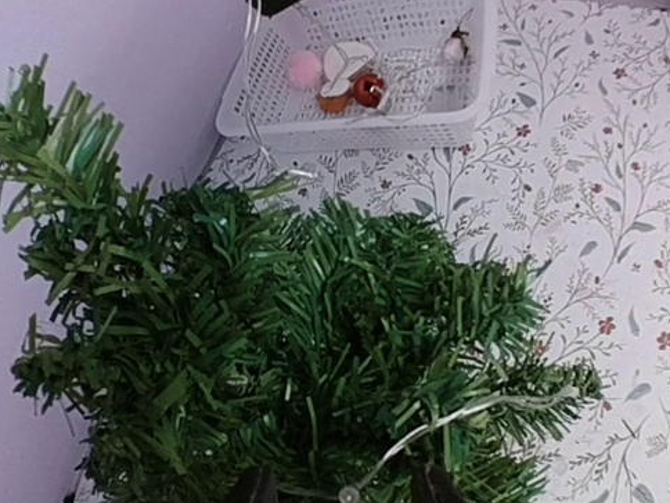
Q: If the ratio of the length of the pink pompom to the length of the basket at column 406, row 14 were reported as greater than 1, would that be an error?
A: Yes
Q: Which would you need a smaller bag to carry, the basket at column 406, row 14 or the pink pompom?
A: The pink pompom
